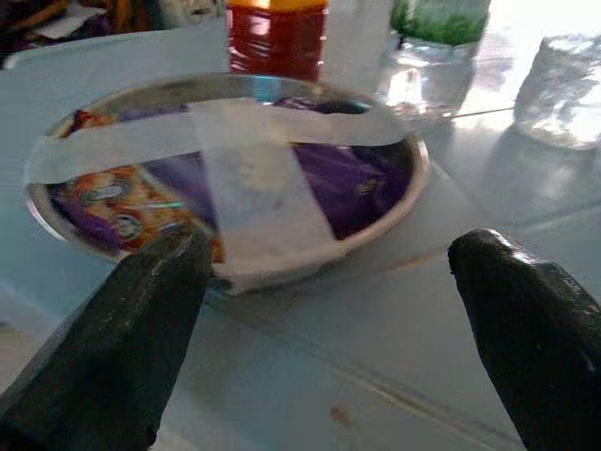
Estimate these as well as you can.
The 3D distance between the point at x=481, y=353 and the point at x=510, y=385 comes to 0.012 m.
With the point at x=510, y=385 set to zero depth, the point at x=183, y=178 sits at 0.074 m.
The camera depth at the point at x=358, y=323 is 0.136 m.
